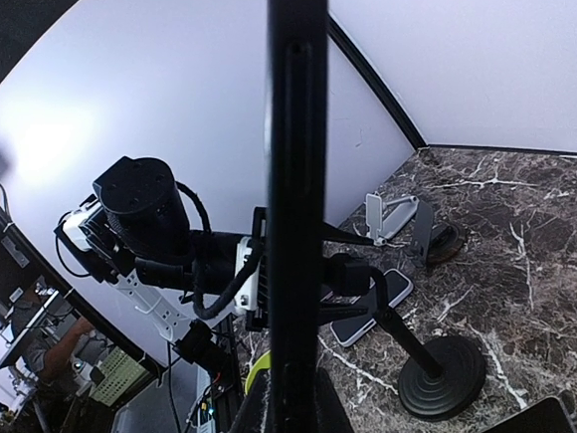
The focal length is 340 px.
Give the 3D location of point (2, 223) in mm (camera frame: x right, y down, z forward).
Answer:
(-783, 24, 707)

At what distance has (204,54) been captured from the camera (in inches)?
30.44

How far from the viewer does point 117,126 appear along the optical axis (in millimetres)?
758

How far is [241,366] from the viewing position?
26.50 inches

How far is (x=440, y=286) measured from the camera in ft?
1.555

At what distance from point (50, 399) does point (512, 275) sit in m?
4.489

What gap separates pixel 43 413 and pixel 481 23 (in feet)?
14.248

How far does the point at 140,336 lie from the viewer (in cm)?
87.4

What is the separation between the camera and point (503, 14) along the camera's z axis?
0.387m

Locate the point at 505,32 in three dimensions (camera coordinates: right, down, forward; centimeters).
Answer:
(34.6, -29.1, 41.1)

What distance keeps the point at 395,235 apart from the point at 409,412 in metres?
0.385

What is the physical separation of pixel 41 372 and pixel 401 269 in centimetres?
148.5

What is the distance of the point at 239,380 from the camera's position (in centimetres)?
63.3

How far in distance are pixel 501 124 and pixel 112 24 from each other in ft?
3.097

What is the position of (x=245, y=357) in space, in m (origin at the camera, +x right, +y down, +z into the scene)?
(-0.094, 0.306, 0.693)

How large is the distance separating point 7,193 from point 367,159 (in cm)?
101.3

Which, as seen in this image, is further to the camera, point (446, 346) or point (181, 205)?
point (446, 346)

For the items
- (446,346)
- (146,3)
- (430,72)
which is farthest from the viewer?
(146,3)

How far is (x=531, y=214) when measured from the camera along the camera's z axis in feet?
1.401

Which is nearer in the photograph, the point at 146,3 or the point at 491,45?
the point at 491,45

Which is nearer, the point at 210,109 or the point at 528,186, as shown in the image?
the point at 528,186

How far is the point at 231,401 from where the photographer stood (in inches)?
23.19

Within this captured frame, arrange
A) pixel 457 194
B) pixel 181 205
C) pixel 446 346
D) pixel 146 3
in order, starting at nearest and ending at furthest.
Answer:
pixel 181 205 → pixel 446 346 → pixel 457 194 → pixel 146 3
